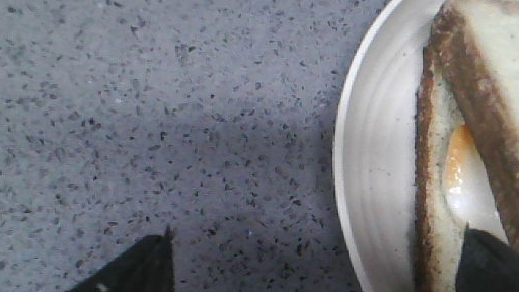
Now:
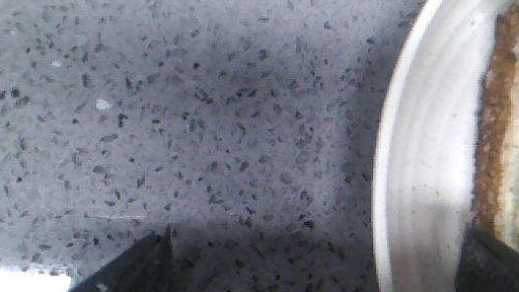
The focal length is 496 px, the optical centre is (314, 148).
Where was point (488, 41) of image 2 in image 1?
[418, 65]
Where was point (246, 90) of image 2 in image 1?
[248, 111]
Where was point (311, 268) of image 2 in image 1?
[300, 231]
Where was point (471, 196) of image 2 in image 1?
[414, 175]
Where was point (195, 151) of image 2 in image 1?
[214, 153]
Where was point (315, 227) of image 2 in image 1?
[301, 202]
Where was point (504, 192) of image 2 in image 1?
[431, 166]
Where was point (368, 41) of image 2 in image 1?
[332, 72]
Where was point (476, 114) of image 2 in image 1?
[414, 117]
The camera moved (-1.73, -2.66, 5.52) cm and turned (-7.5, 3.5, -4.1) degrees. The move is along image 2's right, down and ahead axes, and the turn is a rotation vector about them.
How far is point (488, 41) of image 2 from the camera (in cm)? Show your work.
In image 1: (418, 65)
Lens distortion: small
With the camera's turn undone = (418, 65) rotated by (7.5, -3.5, 4.1) degrees = (397, 5)
Disparity in x = 397 − 488 = -91 px
Pixels from centre = 397 − 314 = 83 px
Depth = (focal length × move right − pixels from centre × move ahead) / disparity = (496 × (-1.73) − 83 × 5.52) / (-91) = (-858.08 − 458.16) / (-91) = -1316.24 / (-91) = 14.5 cm
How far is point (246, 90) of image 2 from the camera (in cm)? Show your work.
In image 1: (248, 111)
Lens distortion: small
With the camera's turn undone = (248, 111) rotated by (7.5, -3.5, 4.1) degrees = (221, 38)
Disparity in y = 38 − 90 = -52 px
Pixels from centre = 38 − 148 = -110 px
Depth = (focal length × move down − pixels from centre × move ahead) / disparity = (496 × (-2.66) − (-110) × 5.52) / (-52) = (-1319.36 − (-607.2)) / (-52) = -712.16 / (-52) = 13.7 cm
